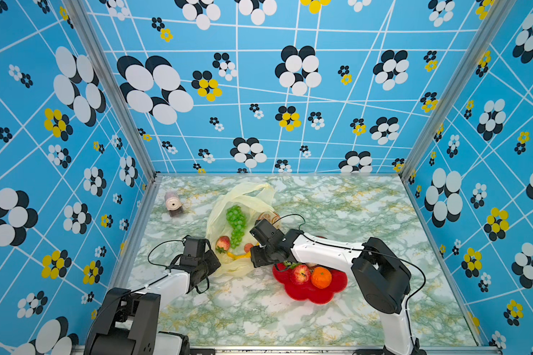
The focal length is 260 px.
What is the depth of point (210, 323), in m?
0.822
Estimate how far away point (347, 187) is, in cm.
118.1
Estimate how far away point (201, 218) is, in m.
1.076
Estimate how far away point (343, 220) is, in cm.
106.9
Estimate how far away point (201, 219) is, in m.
1.074
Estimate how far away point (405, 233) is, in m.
1.029
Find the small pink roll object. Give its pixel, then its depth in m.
(172, 201), 1.022 m
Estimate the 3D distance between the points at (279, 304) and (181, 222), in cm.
49.8
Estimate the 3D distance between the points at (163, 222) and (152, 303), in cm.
64.7
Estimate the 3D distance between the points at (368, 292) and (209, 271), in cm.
49.7
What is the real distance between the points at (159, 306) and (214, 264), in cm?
36.7
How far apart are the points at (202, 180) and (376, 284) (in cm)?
89.6
